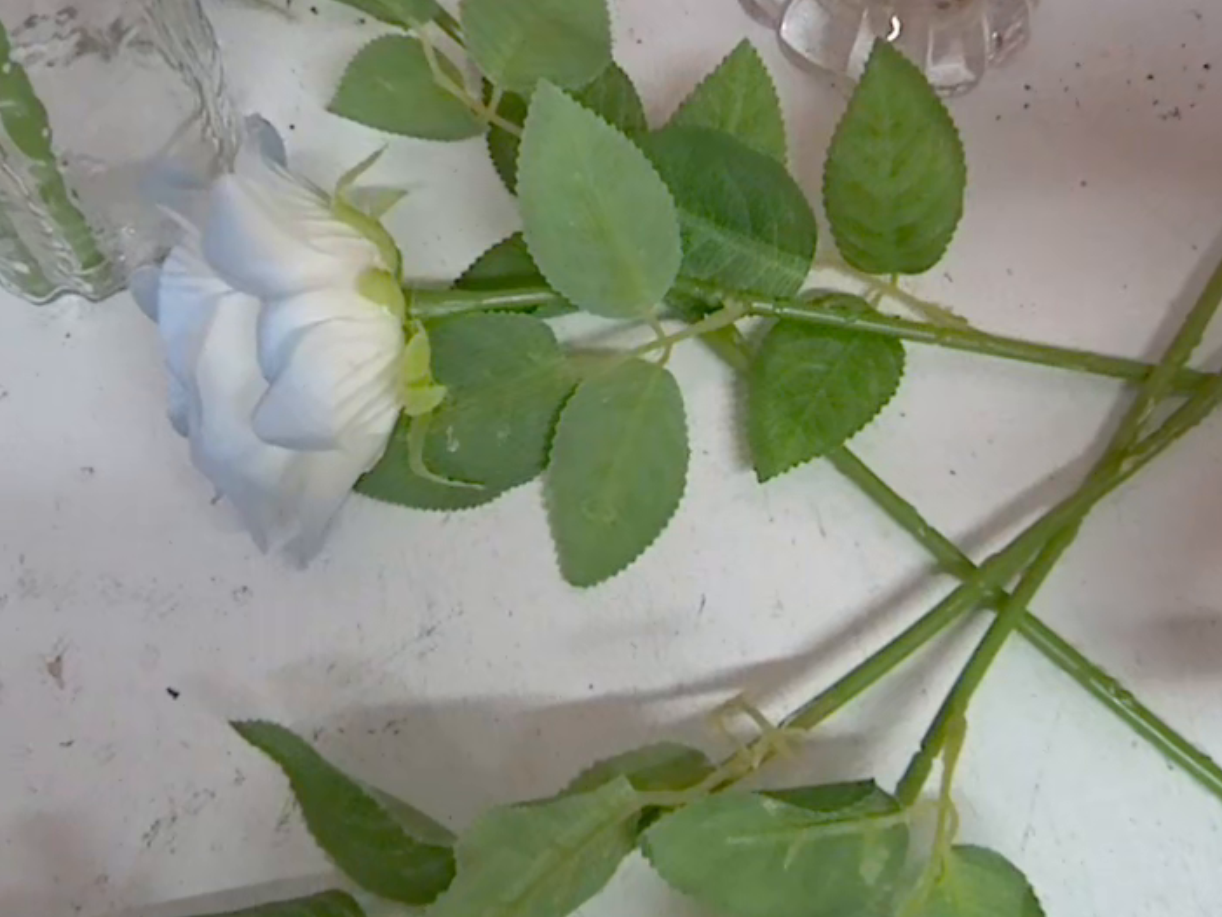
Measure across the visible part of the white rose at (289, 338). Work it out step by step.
Actual size ~ 4.7 cm
Edge pixels: (167, 367), (403, 311)
Apparent size = sqrt((403 - 167)**2 + (367 - 311)**2) = 243 px
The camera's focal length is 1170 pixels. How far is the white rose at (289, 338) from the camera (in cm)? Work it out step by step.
Depth = focal length * actual size / apparent size = 1170 * 4.7 / 243 = 22.6 cm
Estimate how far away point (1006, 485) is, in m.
0.29
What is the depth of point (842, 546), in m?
0.28
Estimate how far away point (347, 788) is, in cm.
22.8
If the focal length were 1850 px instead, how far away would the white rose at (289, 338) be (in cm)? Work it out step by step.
Depth = focal length * actual size / apparent size = 1850 * 4.7 / 243 = 35.8 cm
